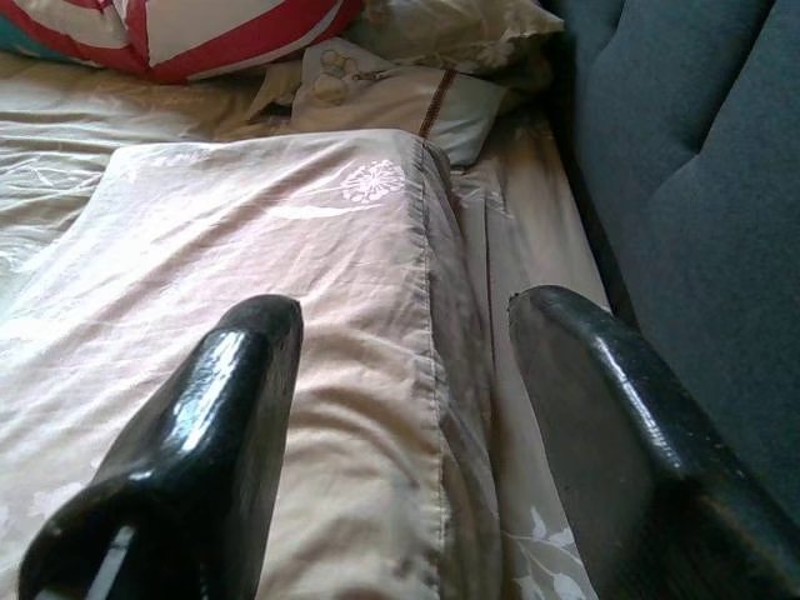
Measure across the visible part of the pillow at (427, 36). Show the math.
True size ~ 26.1 cm
Edge pixels: (345, 36), (541, 36)
Apparent size = 541 - 345 = 196 px
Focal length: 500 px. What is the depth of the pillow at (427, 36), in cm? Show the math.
Depth = focal length * true size / apparent size = 500 * 26.1 / 196 = 66.6 cm
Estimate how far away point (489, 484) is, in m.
0.314
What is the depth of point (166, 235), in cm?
43.8
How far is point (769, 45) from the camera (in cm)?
29.7
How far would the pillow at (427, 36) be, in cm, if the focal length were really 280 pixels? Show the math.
Depth = focal length * true size / apparent size = 280 * 26.1 / 196 = 37.3 cm
